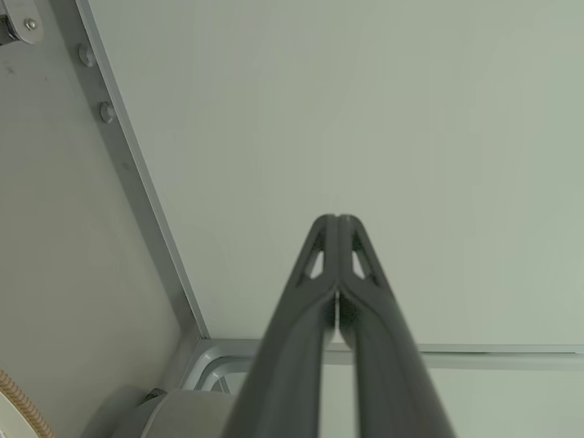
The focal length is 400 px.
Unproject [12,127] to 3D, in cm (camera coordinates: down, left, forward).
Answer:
(-12.6, 38.4, 56.7)

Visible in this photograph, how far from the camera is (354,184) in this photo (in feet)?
2.228

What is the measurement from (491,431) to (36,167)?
3.856 ft

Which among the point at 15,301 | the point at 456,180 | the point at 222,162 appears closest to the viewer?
the point at 15,301

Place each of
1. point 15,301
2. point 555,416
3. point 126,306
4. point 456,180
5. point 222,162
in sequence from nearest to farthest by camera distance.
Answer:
point 15,301 → point 456,180 → point 222,162 → point 126,306 → point 555,416

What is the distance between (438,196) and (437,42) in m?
0.252

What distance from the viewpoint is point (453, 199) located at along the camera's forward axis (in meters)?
0.657

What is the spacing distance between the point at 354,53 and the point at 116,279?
1.932ft

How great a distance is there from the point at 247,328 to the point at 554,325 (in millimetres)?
660

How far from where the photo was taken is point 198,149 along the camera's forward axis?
2.288ft

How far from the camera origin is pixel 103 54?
0.631 m

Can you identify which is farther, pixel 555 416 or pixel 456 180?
pixel 555 416

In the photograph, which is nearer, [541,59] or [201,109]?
[541,59]

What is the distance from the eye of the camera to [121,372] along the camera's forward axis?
787 mm

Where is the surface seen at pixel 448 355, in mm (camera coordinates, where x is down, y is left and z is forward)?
(311, -358, 886)

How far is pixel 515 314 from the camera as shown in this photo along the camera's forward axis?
781mm

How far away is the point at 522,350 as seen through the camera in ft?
2.756

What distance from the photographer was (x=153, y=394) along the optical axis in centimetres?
85.9

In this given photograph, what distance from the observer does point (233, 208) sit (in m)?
0.754

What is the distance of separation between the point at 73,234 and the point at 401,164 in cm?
54.9

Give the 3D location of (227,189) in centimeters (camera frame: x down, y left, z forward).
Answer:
(-5.4, 11.4, 73.2)

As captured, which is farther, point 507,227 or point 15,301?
point 507,227

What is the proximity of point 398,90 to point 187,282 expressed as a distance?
59.1cm
